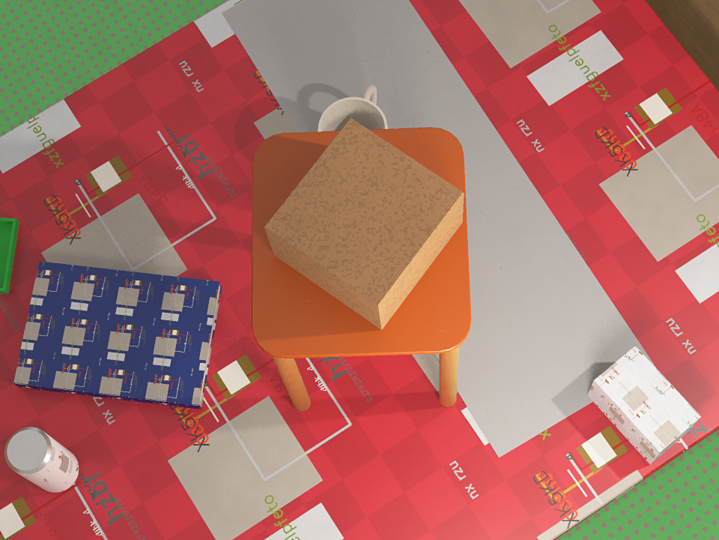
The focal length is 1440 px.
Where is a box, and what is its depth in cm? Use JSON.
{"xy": [365, 223], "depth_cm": 136.1}
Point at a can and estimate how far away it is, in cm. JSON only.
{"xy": [41, 460], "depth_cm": 158.2}
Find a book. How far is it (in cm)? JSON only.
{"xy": [119, 334], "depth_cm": 173.8}
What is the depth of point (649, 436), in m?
1.609
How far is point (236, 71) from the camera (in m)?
1.861
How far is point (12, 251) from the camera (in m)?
1.791
